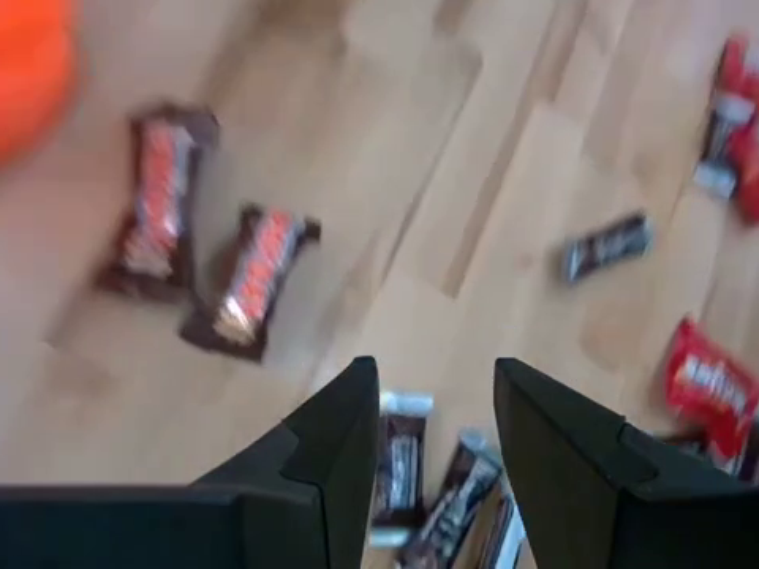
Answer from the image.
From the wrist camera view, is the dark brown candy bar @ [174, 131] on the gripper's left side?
Yes
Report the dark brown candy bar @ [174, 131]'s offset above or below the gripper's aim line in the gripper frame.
1.7 in up
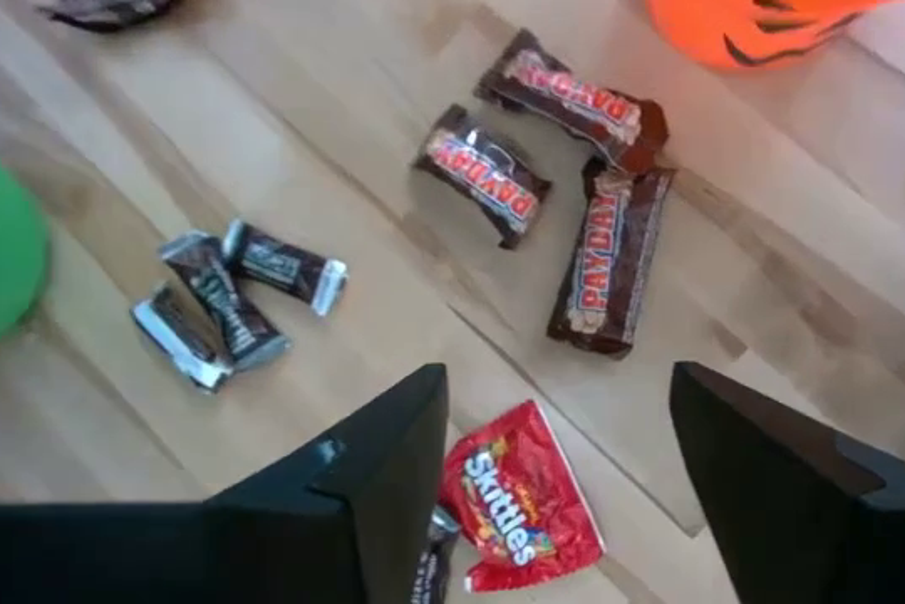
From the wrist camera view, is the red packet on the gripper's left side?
Yes
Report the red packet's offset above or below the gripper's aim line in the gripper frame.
5.0 in down
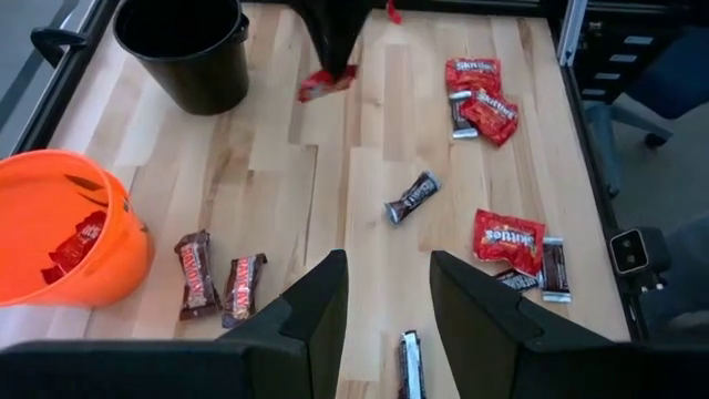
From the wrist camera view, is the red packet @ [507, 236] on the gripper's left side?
No
